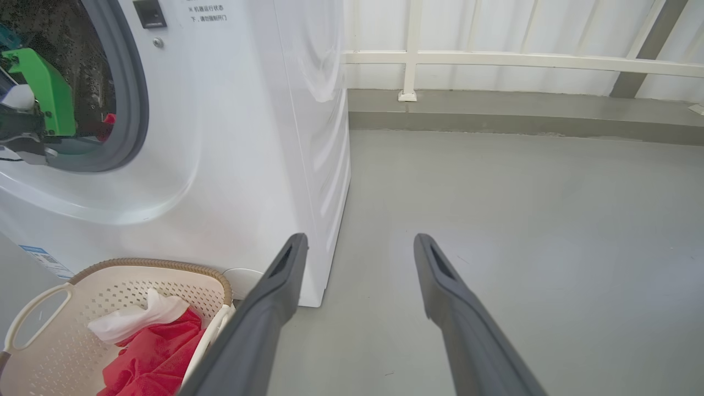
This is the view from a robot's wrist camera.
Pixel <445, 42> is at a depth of 40.3 inches.
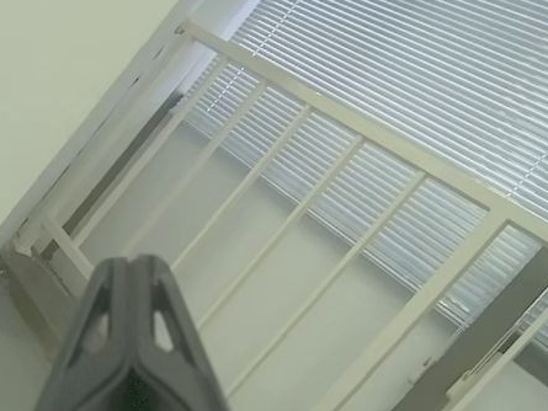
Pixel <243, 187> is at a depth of 64.3 inches.
